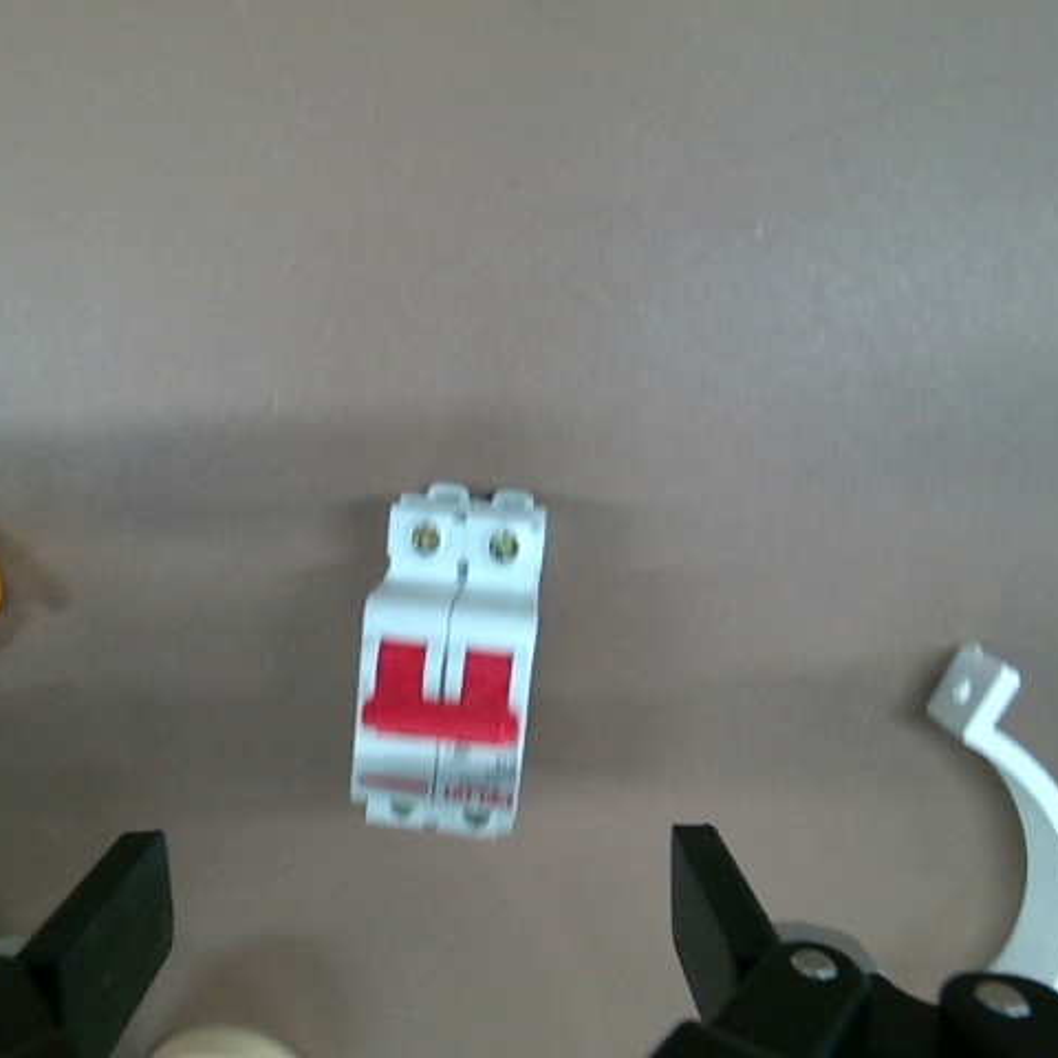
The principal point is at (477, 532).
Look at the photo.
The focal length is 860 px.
Q1. position of the white curved clip wrt camera, x right, y down, z forward, units m?
A1. (0.151, 0.110, 0.223)

Q2. Tell me the x, y and z of the breaker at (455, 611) as seen from the camera, in m, with x right, y down, z forward.
A2. (-0.005, 0.017, 0.185)

